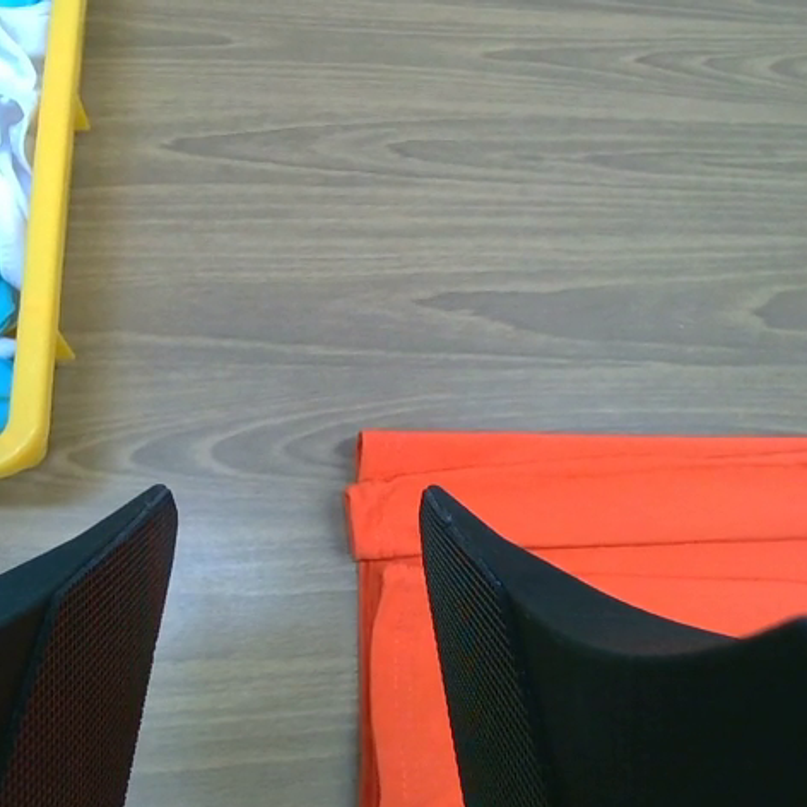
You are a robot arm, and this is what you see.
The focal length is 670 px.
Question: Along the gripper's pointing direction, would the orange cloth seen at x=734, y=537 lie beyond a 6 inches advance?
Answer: no

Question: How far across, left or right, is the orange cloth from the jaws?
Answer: right 8.0 inches

